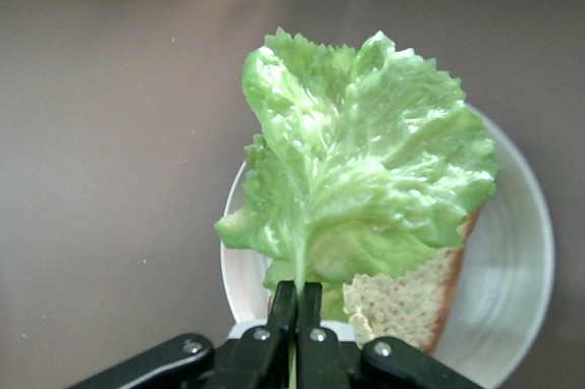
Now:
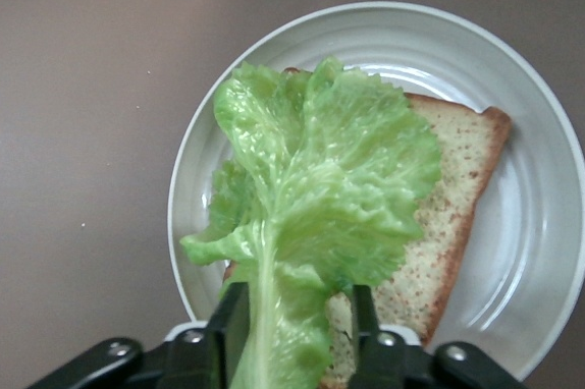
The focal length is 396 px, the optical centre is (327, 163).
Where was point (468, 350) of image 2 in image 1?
on the gripper
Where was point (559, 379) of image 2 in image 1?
[536, 379]
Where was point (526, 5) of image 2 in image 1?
[503, 77]
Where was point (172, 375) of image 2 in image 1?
on the gripper
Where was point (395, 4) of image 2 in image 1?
hidden
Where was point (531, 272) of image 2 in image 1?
[510, 295]
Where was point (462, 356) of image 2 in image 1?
on the gripper
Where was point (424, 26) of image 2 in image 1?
hidden
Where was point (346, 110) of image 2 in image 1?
moved
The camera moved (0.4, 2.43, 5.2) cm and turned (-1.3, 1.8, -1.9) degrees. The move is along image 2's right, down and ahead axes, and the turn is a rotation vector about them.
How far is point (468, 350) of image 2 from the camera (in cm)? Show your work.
Same point in image 1: it moves with the camera, so can't triangulate
Estimated depth: about 10.7 cm
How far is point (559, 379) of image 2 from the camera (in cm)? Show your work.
Same point in image 1: (536, 379)
Lens distortion: small
Corrected for the turn = (536, 379) rotated by (1.3, -1.8, 1.9) degrees = (511, 371)
Disparity in x = 511 - 559 = -48 px
Pixels from centre = 511 - 327 = 184 px
Depth = (focal length * move right - pixels from centre * move ahead) / disparity = (396 * 0.4 - 184 * 5.2) / (-48) = (158.4 - 956.8) / (-48) = -798.4 / (-48) = 16.6 cm
